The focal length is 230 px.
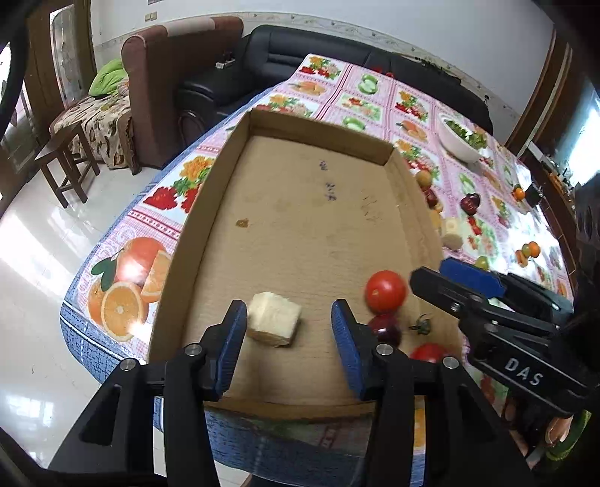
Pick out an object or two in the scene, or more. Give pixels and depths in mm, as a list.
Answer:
- shallow cardboard box (210, 210): 184 mm
- pale yellow fruit chunk (276, 318): 129 mm

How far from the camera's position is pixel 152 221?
18.7 cm

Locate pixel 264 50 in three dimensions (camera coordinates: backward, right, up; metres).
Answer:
(-1.131, -0.161, 1.304)

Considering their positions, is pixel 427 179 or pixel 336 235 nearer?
pixel 336 235

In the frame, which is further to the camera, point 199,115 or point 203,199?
point 199,115

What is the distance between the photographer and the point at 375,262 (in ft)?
0.650

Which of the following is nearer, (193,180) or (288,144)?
(193,180)

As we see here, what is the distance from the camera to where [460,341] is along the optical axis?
0.423ft

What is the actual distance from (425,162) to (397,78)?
4.004 feet

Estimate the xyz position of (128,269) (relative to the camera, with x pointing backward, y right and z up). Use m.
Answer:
(-0.158, -0.132, -0.020)

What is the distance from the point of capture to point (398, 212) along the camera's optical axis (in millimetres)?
247

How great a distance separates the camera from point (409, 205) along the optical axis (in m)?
0.233

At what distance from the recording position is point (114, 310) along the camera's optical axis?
0.137 meters

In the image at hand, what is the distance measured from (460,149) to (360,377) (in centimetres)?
50.4

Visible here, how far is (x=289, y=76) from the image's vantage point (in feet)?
3.795

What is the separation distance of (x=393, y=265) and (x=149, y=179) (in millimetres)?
1531

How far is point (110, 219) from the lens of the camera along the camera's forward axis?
3.535 ft

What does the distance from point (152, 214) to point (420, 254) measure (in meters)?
0.262
